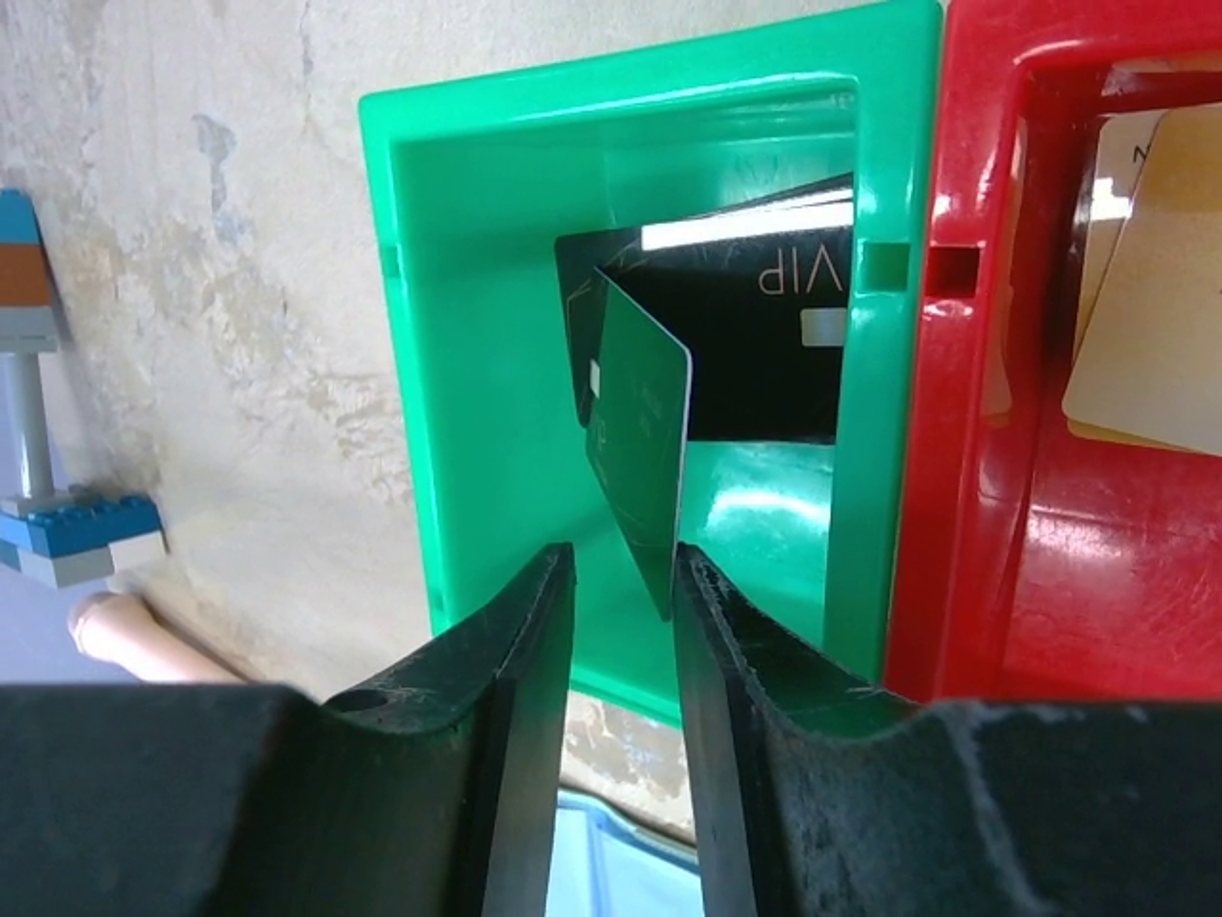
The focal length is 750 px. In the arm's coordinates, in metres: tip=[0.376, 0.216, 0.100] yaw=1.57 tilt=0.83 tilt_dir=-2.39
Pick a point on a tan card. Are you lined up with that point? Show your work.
Tan card: at (1148, 371)
Where the gripper would land, going straight down: (652, 542)
Gap right in the image ≈ 0.079 m
Gap up in the image ≈ 0.039 m
Image right, in the arm's axes = (cos(yaw), sin(yaw)) = (cos(1.57), sin(1.57)) = (0.001, 1.000)
Image up, in the arm's axes = (-sin(yaw), cos(yaw)) = (-1.000, 0.001)
Move = gap right × image right + gap up × image up = 0.079 × (0.001, 1.000) + 0.039 × (-1.000, 0.001) = (-0.039, 0.079) m
Target = tip + move = (0.376, 0.216) + (-0.039, 0.079) = (0.337, 0.295) m
Distance to move = √((-0.039)² + 0.079²) = 0.088 m
Lined up (within 0.02 m)? 0.088 ≥ 0.02, so no
